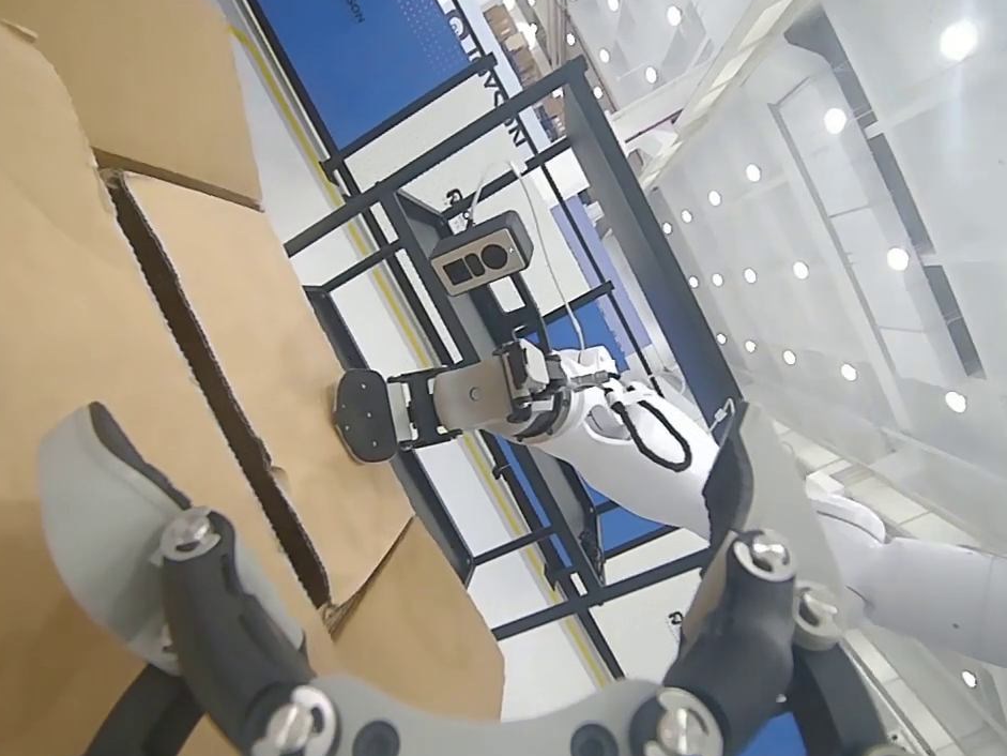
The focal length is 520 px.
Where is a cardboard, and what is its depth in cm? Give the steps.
Location: (259, 323)
Edges: (191, 191), (377, 566)
Span in the image = √((377 - 191)² + (566 - 191)²) = 419 px
Physical span ≈ 22.3 cm
Distance from the camera = focal length × physical span / span in the image = 520 × 22.3 / 419 = 27.7 cm
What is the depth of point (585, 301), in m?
2.869
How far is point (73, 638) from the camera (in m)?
0.120
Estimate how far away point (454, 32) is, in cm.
268.2
